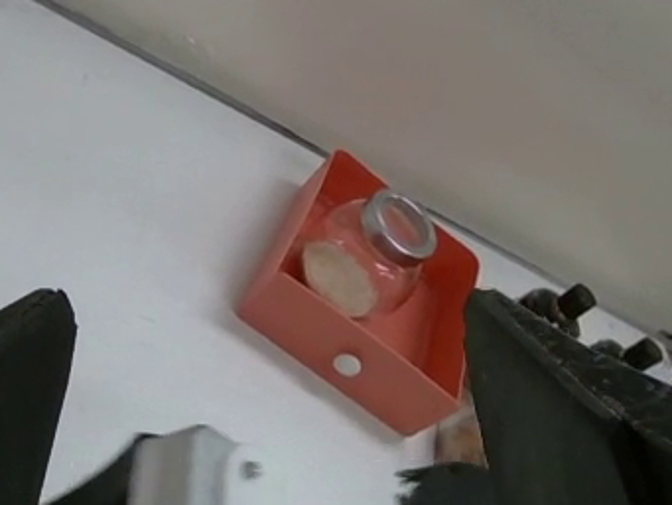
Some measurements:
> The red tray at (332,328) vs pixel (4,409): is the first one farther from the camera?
yes
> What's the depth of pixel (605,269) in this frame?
Pixel (605,269) sits about 0.986m away.
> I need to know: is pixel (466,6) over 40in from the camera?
no
